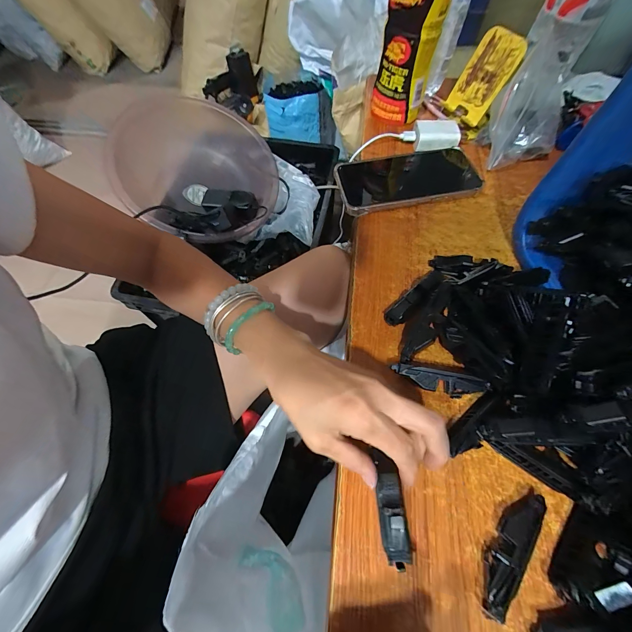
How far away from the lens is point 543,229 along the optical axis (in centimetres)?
28.9

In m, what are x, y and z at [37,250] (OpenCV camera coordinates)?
(-0.216, -0.051, 0.230)

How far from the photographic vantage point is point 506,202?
353mm

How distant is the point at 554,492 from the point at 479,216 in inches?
10.85

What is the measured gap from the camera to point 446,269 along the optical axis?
0.30 m

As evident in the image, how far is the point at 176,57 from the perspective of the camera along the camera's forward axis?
187.4 centimetres

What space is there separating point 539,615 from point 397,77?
0.52 meters

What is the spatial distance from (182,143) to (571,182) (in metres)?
0.85

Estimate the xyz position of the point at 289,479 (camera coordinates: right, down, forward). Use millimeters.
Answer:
(-62, 381, 694)

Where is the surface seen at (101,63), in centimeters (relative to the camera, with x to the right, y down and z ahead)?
(-118.9, -139.8, 164.7)

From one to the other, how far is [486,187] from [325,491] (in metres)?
0.61

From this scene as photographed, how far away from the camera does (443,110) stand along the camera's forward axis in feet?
1.37

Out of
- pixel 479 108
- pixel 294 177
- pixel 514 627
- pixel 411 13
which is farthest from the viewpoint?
pixel 294 177

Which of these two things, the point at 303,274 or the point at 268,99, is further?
the point at 268,99

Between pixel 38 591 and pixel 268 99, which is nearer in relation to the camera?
pixel 38 591

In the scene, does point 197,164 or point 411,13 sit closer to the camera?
point 411,13

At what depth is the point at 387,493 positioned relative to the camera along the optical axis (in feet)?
0.70

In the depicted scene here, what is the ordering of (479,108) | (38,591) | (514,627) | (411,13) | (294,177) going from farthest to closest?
1. (294,177)
2. (479,108)
3. (411,13)
4. (38,591)
5. (514,627)

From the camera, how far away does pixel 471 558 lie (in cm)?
20.2

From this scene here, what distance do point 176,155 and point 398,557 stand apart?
0.92 metres

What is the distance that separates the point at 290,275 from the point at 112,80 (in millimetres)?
2136

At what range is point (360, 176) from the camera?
506 mm

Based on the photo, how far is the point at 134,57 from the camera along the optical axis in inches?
62.68
